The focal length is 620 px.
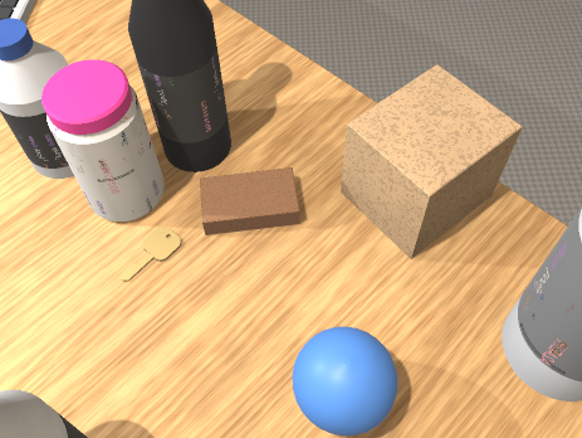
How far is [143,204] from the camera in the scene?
495 mm

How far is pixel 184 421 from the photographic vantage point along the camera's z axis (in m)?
0.425

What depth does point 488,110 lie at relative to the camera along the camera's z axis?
0.449 m

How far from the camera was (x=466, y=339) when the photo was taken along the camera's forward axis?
453 mm

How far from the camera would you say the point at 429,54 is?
148.3 cm

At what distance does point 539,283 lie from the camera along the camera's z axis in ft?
1.246

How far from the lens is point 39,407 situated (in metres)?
0.309

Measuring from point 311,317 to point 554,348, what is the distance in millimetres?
164

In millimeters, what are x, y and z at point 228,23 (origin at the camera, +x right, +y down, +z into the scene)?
(-65, -201, 633)

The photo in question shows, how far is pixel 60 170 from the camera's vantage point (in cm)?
52.4

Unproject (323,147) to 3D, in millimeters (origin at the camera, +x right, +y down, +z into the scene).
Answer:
(28, -62, 546)

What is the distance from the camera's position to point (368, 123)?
17.51 inches

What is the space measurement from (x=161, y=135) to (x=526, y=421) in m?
0.341

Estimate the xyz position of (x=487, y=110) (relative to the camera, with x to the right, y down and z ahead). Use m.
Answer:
(0.140, -0.078, 0.449)
